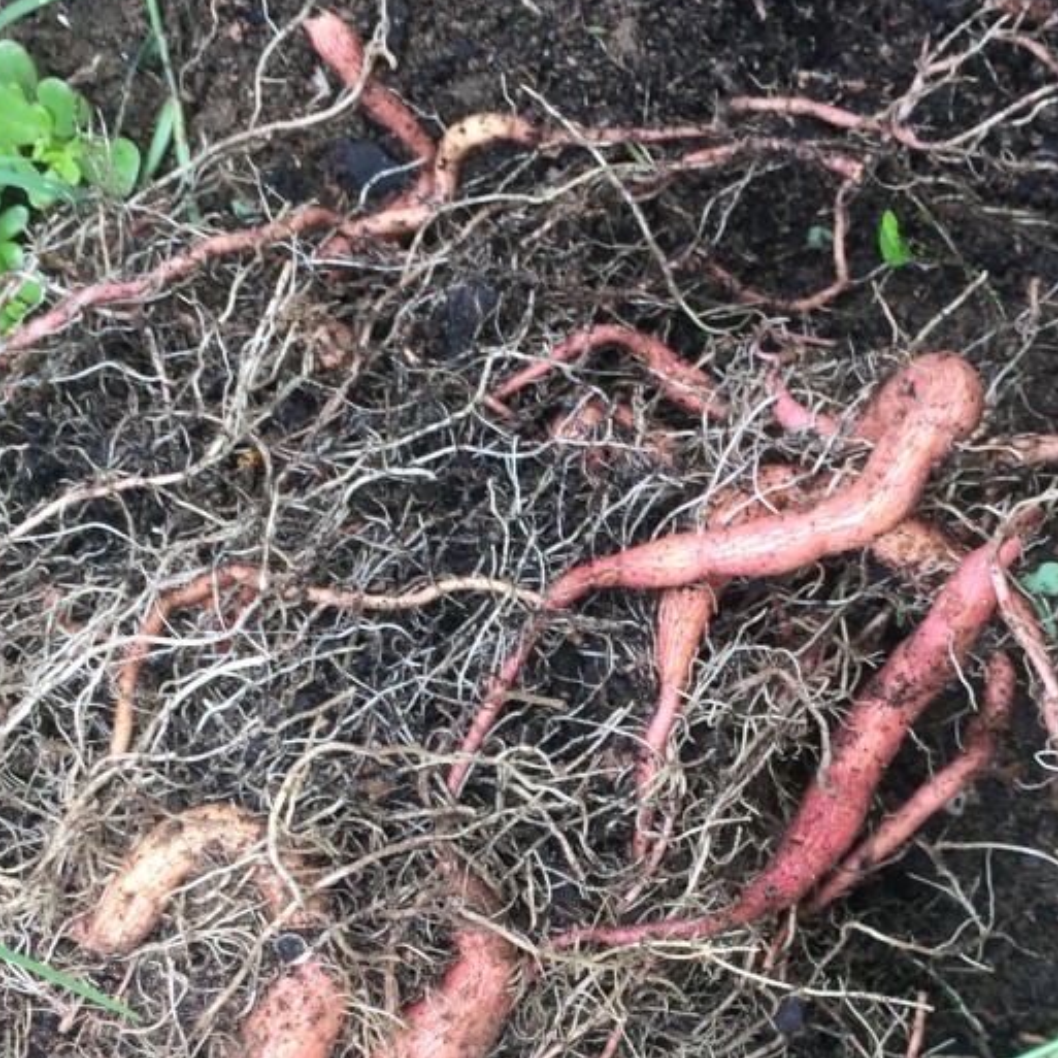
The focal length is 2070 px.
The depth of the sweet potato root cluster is 0.523 metres.
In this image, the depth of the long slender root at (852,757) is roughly 0.547 metres.
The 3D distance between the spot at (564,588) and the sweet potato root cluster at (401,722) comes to 0.053 metres.
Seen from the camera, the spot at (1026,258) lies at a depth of 0.580 metres.
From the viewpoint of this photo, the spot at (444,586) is 0.518 metres away.
